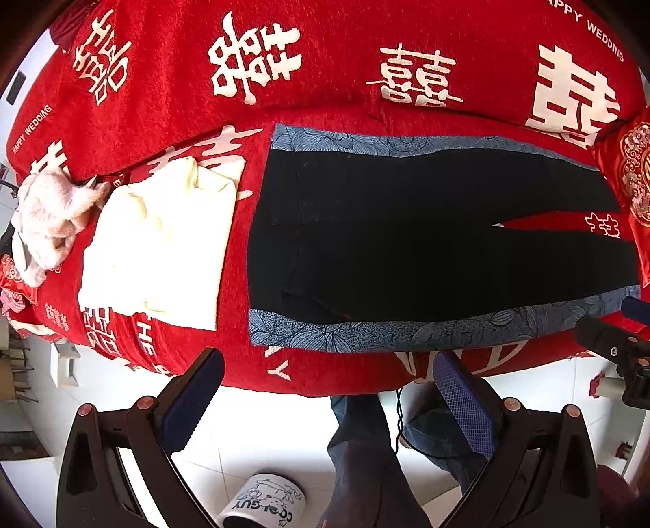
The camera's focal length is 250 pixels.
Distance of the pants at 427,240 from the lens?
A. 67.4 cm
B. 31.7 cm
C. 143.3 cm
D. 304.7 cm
B. 31.7 cm
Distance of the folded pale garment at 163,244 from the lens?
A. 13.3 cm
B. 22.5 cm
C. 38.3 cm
C. 38.3 cm
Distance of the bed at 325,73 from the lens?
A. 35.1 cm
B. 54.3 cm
A. 35.1 cm
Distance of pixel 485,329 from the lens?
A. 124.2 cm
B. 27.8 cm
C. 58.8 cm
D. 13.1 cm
B. 27.8 cm
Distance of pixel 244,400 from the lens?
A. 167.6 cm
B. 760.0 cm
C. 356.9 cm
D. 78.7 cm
D. 78.7 cm
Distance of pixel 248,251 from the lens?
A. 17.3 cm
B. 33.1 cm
B. 33.1 cm
